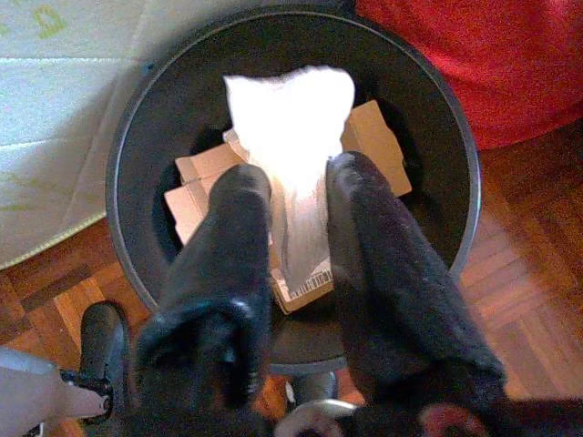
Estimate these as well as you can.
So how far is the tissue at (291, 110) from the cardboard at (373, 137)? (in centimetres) roughly 24.4 cm
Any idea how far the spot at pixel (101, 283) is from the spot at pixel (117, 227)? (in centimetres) I get 33.2 cm.
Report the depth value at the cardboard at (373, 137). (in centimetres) 33.4 cm or so.
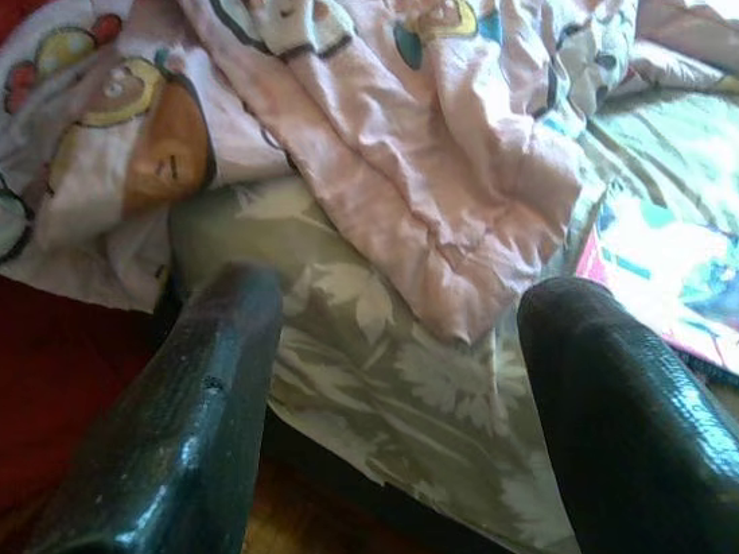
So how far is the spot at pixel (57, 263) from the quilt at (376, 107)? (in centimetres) roughly 29.0 cm
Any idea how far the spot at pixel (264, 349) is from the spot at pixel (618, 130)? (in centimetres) I get 56.1 cm.
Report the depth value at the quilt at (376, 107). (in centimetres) 43.9 cm or so.
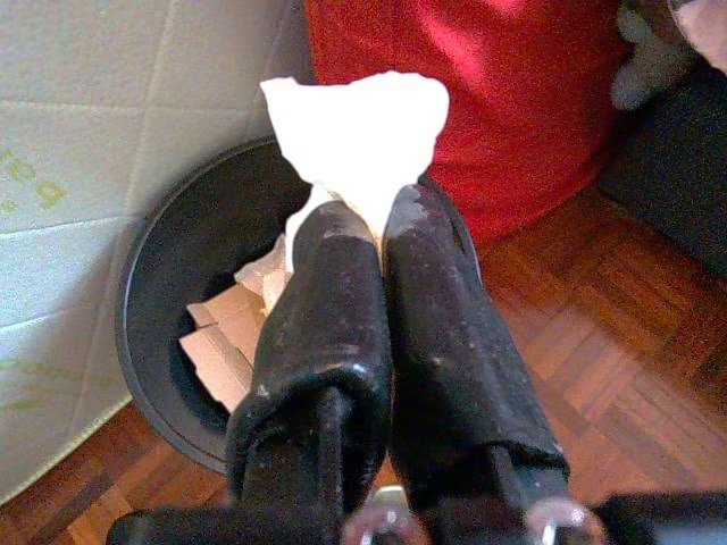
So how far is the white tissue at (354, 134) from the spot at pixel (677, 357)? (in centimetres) roughly 64.9 cm
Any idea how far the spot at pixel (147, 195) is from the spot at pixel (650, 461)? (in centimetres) I get 62.1 cm.
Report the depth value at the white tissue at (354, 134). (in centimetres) 9.2 cm or so.
